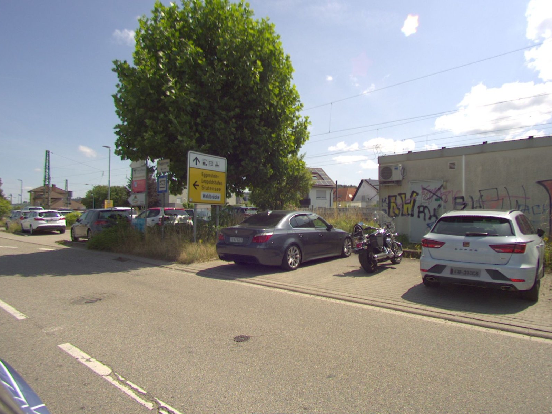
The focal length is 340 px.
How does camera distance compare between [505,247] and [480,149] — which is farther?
[480,149]

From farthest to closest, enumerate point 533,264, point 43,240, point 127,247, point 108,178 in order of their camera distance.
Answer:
point 108,178 > point 43,240 > point 127,247 > point 533,264

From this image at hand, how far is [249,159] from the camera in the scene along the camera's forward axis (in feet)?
40.4

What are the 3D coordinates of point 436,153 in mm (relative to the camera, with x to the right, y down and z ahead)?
(5609, -1843, 11944)

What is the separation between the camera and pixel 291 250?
8.12 metres

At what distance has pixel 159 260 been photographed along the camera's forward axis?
32.9ft

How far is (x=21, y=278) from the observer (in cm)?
781

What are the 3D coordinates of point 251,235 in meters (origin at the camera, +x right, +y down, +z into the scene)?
(-0.53, 0.62, 7.60)

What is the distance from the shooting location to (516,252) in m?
4.94

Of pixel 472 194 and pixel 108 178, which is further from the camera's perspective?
pixel 108 178

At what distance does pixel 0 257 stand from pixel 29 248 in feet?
8.60

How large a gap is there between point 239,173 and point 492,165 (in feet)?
27.3

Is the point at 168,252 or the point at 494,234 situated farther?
the point at 168,252

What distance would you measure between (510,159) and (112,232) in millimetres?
13415

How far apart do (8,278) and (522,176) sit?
1383 centimetres

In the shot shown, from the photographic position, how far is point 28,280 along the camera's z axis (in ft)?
24.9

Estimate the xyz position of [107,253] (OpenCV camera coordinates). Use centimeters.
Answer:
(-586, 156, 1206)

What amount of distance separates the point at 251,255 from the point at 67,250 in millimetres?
9253

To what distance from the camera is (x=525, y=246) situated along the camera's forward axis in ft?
16.3

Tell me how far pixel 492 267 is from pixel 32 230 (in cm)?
2394

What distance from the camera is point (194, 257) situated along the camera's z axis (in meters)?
9.40

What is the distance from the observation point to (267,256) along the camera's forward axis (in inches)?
297

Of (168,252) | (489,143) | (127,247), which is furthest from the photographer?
(127,247)
